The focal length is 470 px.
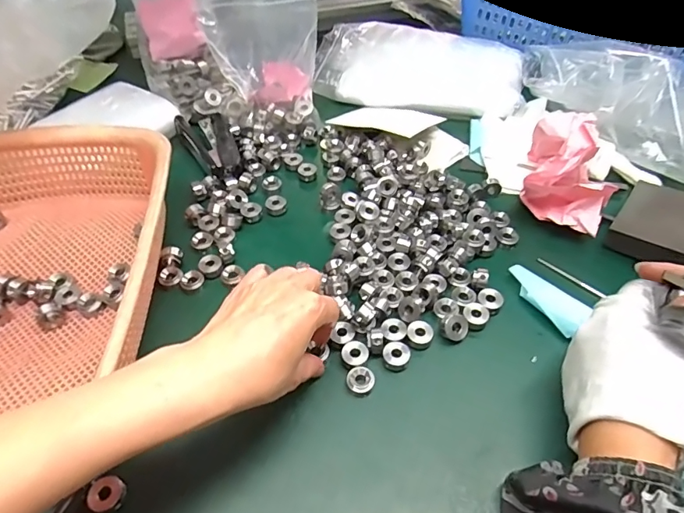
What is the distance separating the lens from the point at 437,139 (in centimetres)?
51.6

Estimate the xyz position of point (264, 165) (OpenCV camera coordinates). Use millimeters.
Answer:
(-83, -97, 495)

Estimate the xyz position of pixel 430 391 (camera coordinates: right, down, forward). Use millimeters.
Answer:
(64, 97, 334)

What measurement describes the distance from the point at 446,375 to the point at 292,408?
0.114 metres

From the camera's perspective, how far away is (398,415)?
32.3 cm

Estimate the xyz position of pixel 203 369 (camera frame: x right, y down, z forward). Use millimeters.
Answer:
(-70, 57, 234)

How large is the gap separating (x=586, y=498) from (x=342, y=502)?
0.455 feet

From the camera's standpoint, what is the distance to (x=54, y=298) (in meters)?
0.376

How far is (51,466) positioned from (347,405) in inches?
7.32

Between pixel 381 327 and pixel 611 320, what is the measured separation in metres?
0.153

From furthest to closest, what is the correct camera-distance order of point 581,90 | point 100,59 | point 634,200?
point 100,59
point 581,90
point 634,200

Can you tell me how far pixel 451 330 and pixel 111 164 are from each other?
34.7cm

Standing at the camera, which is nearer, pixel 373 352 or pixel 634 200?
pixel 373 352

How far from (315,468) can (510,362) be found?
160 mm

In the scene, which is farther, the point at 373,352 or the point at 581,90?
the point at 581,90

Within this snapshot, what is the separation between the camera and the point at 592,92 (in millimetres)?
461

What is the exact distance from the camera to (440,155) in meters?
0.502

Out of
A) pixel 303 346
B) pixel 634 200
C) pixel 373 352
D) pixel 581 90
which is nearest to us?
pixel 303 346

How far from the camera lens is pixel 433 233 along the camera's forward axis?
418mm

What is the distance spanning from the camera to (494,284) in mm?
392

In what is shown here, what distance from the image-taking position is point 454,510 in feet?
0.921

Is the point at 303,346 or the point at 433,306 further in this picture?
the point at 433,306

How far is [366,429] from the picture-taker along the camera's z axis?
31.7cm
